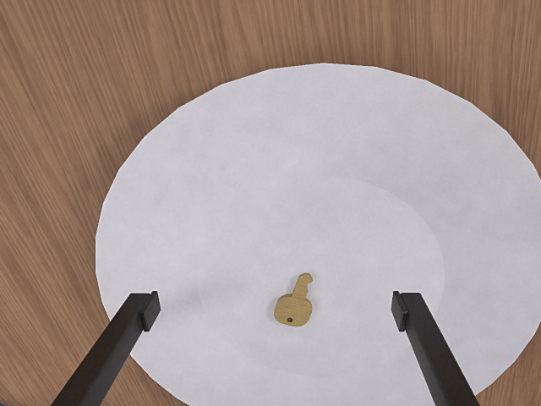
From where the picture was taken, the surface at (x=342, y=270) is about 20 centimetres away.
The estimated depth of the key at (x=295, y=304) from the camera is 21 centimetres.
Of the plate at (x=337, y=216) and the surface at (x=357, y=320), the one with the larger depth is the surface at (x=357, y=320).
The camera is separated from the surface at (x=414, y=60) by 15 centimetres.
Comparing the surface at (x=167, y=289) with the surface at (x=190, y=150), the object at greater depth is the surface at (x=167, y=289).
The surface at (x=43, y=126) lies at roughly 19 centimetres from the camera.
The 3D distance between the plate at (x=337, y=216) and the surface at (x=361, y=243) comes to 2 centimetres.
